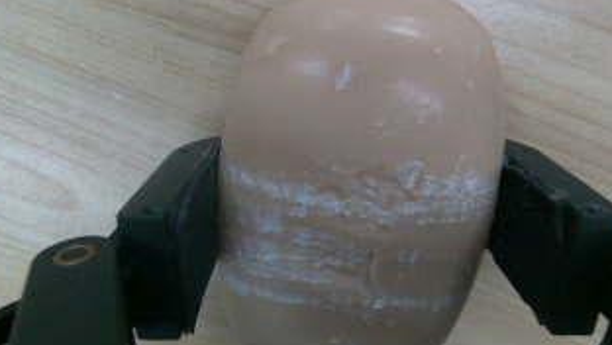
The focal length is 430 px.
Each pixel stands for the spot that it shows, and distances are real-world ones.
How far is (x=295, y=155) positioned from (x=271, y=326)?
34 mm

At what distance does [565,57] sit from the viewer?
3.65 inches

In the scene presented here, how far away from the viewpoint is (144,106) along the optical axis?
99 millimetres

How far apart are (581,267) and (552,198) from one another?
12 millimetres

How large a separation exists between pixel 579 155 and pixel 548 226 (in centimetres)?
4.1

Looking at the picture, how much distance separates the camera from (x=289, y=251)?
0.073m

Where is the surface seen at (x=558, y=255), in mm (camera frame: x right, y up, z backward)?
(42, -14, -69)

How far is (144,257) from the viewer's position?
68 mm

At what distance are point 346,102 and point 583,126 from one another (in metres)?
0.069

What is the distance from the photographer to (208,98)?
0.098m

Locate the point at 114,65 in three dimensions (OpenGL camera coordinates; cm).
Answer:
(-4.3, 2.4, -9.6)

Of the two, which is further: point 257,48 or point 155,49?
point 155,49

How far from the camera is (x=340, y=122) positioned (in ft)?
0.214

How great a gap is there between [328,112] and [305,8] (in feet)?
0.056

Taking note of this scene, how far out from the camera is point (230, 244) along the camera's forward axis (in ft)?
0.258

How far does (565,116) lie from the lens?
3.82 inches

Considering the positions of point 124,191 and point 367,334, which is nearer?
point 367,334

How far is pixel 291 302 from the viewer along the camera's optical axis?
0.077 meters

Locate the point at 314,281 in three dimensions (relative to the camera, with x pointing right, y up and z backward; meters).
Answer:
(0.002, -0.019, -0.074)
